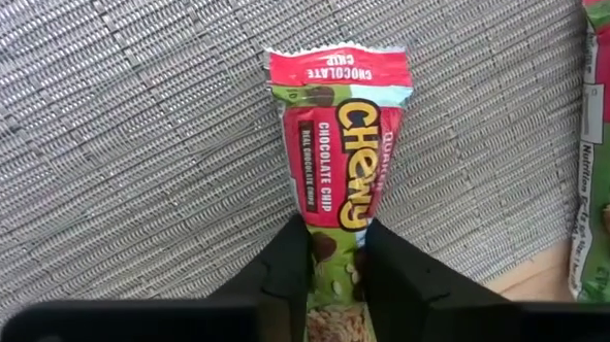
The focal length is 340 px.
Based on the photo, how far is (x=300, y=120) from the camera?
0.074 metres

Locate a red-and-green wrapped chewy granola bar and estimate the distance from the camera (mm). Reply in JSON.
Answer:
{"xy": [338, 143], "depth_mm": 74}

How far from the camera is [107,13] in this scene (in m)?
0.074

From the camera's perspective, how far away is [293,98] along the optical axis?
0.074 meters

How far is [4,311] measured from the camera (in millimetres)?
89

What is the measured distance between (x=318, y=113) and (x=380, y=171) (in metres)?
0.020

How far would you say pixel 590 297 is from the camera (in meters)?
0.116

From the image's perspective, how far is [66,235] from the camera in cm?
8.6

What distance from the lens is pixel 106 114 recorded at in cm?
8.0

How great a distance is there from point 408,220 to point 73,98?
0.310 feet

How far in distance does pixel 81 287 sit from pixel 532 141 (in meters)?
0.138

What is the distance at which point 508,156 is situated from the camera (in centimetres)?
10.2

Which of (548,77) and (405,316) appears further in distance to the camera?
(548,77)

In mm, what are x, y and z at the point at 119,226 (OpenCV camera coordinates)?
(-49, 15, 88)

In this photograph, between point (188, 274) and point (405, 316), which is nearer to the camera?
point (405, 316)

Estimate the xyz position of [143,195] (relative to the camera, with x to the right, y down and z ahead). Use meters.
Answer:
(-0.042, 0.006, 0.087)

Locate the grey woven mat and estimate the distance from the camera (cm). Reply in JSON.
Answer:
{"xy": [132, 143], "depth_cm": 8.3}

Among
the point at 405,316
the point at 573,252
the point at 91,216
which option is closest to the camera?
the point at 405,316
